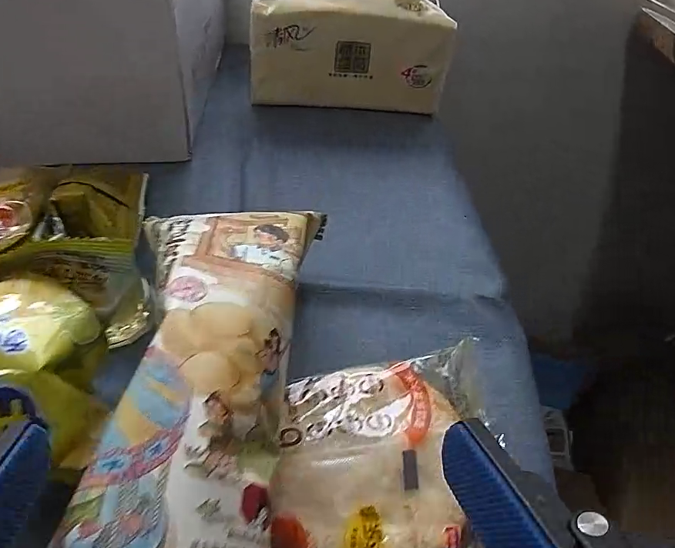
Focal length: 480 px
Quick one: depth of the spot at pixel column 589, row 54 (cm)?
42.0 centimeters.
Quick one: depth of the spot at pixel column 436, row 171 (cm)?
28.7 centimeters.
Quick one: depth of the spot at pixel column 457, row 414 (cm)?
16.0 centimeters.
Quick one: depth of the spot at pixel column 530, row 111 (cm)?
47.4 centimeters.
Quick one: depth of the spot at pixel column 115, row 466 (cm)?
9.5 centimeters.
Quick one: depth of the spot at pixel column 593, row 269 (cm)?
66.8 centimeters.
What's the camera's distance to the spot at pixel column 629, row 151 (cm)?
51.1 centimeters.
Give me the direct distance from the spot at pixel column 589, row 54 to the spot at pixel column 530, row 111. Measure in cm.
10.0 centimeters.
